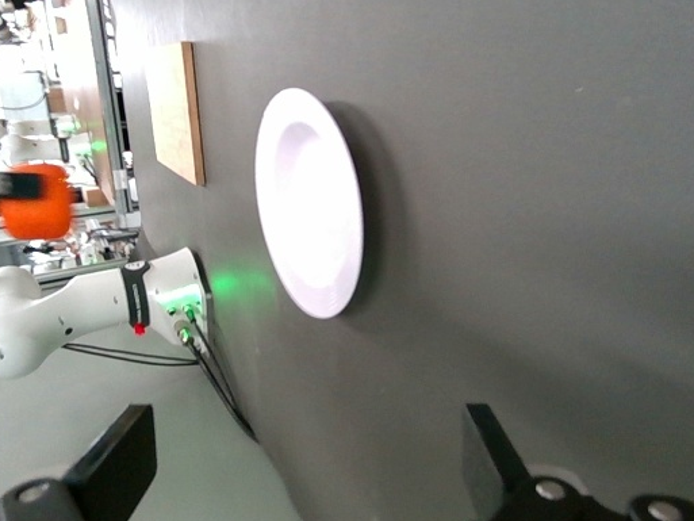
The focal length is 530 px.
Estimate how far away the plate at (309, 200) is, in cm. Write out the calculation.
Real size ≈ 21.2 cm
Edges: (290, 90), (328, 317)
Size in pixels = √((328 - 290)² + (317 - 90)²) = 230 px
Distance = focal length · real size / size in pixels = 530 · 21.2 / 230 = 48.9 cm
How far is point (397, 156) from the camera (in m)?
0.41
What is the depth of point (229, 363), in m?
0.97
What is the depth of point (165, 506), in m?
0.79
